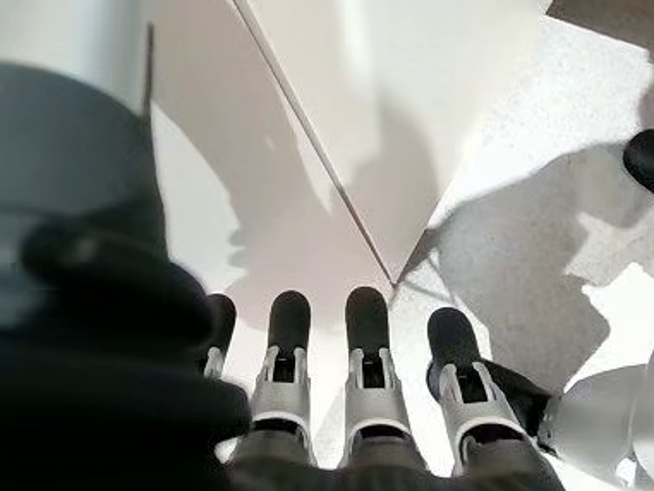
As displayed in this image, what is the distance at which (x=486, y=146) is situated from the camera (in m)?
0.574

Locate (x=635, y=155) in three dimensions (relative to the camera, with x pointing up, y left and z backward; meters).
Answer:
(0.092, -0.306, -0.548)

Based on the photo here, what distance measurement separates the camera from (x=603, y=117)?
567 mm

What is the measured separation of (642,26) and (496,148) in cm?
20.7

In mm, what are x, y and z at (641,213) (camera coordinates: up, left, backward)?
(33, -303, -539)

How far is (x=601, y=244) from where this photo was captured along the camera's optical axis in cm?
53.6

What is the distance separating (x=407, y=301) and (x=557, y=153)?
0.719ft

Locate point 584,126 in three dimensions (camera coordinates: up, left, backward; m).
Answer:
(0.126, -0.267, -0.568)

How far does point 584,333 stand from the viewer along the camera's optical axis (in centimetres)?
51.9

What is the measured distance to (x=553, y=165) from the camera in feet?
1.843

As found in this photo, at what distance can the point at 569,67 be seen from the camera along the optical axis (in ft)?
1.915

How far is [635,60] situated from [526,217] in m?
0.210

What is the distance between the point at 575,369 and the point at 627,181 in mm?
194

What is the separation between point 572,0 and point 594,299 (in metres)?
0.334

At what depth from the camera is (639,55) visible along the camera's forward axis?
22.73 inches

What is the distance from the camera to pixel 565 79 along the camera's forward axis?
0.581m

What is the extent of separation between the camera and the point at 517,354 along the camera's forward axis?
52.2cm
